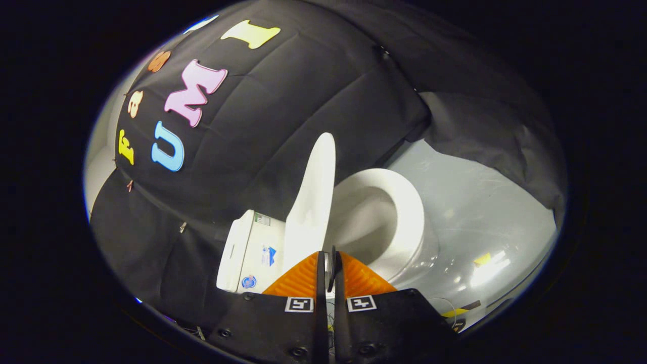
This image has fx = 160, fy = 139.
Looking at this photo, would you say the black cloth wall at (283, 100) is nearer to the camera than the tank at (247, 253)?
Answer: no
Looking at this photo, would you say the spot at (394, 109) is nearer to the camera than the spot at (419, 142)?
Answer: yes
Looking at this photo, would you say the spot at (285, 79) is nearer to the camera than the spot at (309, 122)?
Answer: yes
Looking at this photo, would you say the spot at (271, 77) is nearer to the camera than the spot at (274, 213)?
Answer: yes
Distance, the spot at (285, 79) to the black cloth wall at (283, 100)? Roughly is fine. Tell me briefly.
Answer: roughly 0.12 metres
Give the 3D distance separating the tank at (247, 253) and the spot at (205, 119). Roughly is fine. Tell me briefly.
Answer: approx 0.77 metres
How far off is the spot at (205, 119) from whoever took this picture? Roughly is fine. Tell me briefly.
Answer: Roughly 0.60 metres.
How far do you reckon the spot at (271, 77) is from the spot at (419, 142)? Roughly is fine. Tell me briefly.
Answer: Estimated: 0.95 metres.
